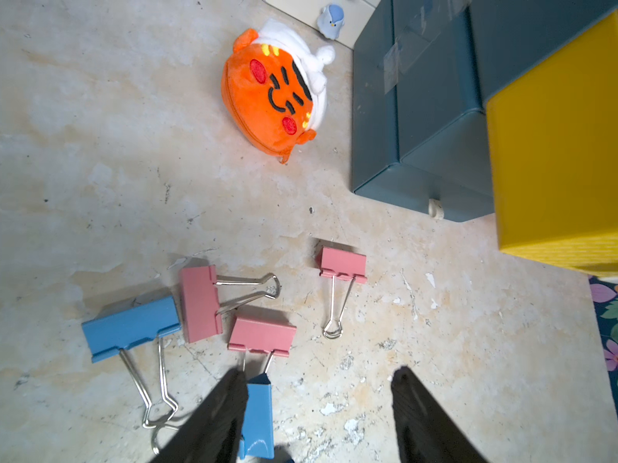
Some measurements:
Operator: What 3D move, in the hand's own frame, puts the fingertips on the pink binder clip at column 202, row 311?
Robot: left 91 mm, down 49 mm, forward 87 mm
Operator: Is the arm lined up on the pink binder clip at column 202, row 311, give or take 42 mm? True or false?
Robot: false
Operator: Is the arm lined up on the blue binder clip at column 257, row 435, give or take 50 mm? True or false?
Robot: false
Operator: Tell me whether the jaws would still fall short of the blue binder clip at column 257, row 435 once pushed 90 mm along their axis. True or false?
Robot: false
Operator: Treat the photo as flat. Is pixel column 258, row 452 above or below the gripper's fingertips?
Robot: below
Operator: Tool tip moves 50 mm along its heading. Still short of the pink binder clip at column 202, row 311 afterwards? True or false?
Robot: true
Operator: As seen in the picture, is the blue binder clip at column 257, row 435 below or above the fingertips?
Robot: below
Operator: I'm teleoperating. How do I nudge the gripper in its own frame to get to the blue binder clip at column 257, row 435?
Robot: left 50 mm, down 123 mm, forward 45 mm
